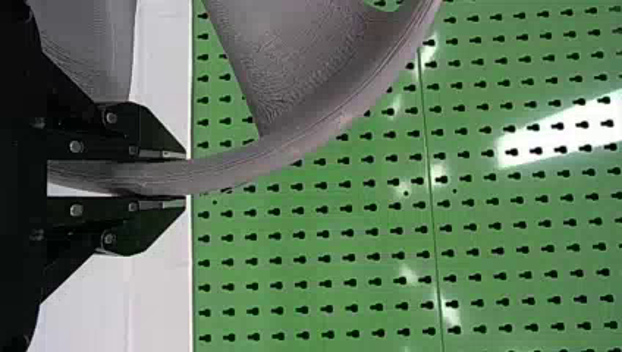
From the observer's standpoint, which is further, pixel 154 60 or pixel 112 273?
pixel 154 60

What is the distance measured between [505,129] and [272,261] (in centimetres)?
55.6

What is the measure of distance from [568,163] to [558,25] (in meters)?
0.298

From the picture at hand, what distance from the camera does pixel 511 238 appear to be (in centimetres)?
62.6

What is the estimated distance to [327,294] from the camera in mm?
629

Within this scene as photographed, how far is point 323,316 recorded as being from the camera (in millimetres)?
624

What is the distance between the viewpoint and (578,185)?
2.071ft

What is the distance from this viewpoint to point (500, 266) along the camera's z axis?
620 mm

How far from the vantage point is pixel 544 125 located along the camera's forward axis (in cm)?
64.9

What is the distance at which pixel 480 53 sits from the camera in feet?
2.201

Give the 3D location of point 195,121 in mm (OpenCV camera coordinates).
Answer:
(-252, -125, 682)

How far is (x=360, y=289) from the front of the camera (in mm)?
627

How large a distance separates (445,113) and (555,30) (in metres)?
0.302

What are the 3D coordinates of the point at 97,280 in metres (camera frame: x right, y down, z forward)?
(-0.410, 0.195, 0.598)

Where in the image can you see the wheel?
(242, 162)

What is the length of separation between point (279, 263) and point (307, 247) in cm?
6.8
